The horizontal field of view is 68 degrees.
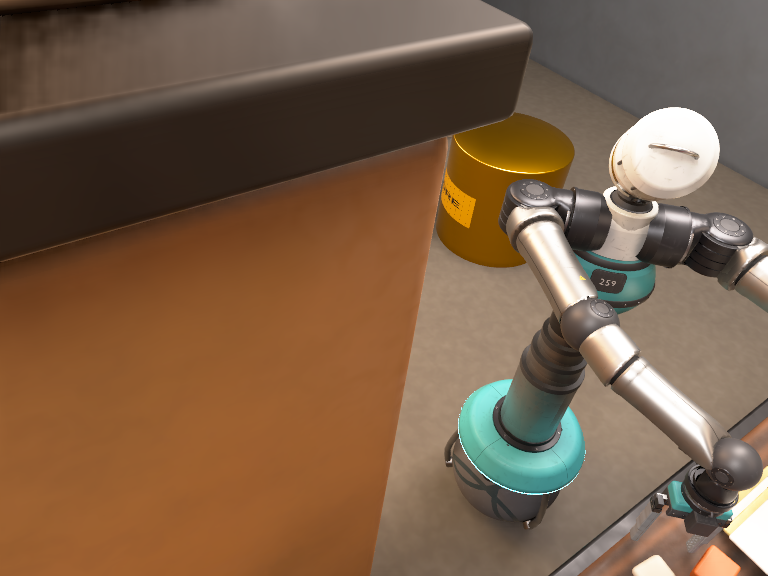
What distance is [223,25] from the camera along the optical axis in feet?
0.927

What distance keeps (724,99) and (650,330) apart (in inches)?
73.50

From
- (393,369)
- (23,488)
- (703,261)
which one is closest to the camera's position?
(23,488)

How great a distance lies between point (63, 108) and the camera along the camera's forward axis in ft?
0.702

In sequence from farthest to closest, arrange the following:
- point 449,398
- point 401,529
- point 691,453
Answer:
point 449,398
point 401,529
point 691,453

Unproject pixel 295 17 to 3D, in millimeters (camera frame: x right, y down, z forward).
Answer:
(-46, -142, 298)

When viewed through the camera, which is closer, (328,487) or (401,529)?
(328,487)

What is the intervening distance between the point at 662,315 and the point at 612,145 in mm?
1516

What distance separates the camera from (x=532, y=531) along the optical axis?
1789mm

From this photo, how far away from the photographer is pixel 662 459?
201.5cm

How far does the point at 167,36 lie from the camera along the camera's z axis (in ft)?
0.877

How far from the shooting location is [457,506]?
1827 millimetres

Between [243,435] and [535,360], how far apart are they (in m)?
1.044

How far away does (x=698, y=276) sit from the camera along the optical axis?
2762mm

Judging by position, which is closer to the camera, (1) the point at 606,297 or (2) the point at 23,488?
(2) the point at 23,488

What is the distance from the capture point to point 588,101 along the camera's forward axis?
160.33 inches

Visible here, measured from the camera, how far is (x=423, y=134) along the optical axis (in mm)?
321

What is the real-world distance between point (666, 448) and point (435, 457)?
846mm

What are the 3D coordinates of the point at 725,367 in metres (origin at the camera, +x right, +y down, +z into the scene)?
(1.411, 0.328, 2.353)

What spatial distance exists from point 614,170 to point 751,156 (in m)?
3.111

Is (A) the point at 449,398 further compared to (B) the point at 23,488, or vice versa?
(A) the point at 449,398

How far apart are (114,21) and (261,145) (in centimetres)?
9.7

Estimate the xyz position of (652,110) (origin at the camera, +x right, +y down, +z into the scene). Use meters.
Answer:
(1.811, -1.197, 3.841)
